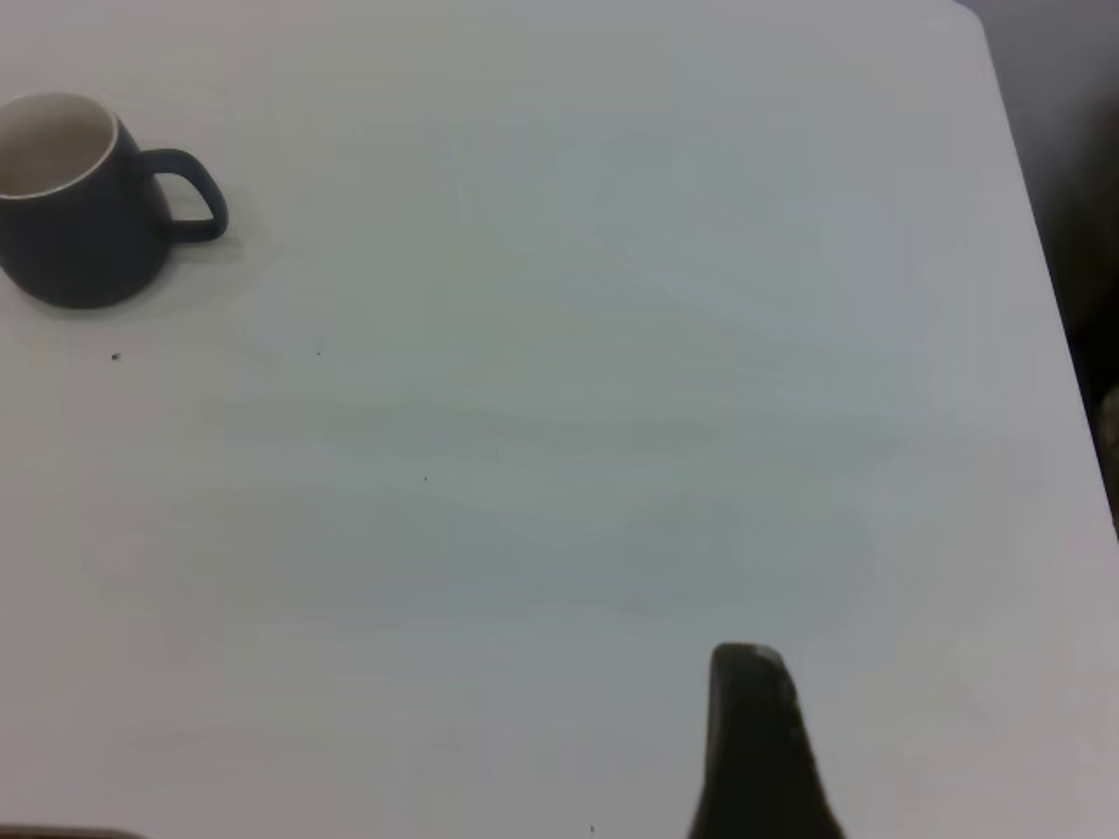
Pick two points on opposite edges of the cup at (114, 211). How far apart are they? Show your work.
Physical size ≈ 10.4 cm
Opposite edges: (114, 114), (114, 303)
Apparent size = 303 - 114 = 189 px
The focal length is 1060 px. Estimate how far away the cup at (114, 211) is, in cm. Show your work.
Depth = focal length * physical size / apparent size = 1060 * 10.4 / 189 = 58.3 cm
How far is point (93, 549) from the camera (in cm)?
51.6
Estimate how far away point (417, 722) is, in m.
0.47
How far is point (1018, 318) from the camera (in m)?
0.59
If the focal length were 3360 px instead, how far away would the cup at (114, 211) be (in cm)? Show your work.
Depth = focal length * physical size / apparent size = 3360 * 10.4 / 189 = 184.9 cm
